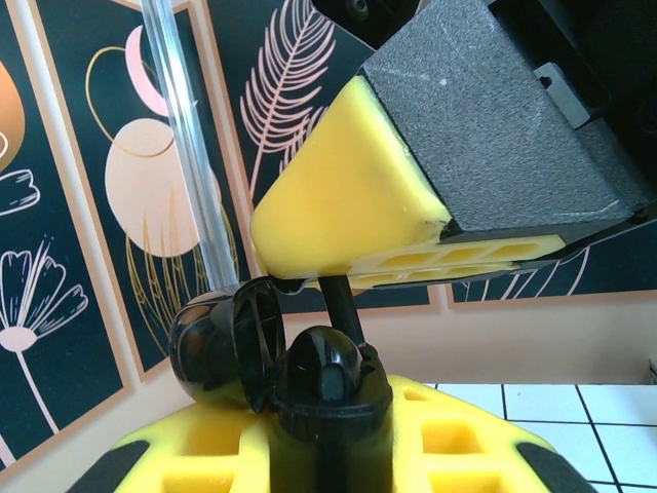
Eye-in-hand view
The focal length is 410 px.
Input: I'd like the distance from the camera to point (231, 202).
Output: ~81.5 centimeters
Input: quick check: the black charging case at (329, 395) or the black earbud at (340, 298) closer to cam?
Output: The black charging case
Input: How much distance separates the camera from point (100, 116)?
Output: ~63.5 centimeters
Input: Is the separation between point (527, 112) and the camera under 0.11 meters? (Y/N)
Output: Y
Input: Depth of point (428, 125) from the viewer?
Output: ~7.0 centimeters
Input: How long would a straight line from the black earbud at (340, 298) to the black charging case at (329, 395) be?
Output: ~2.6 centimeters
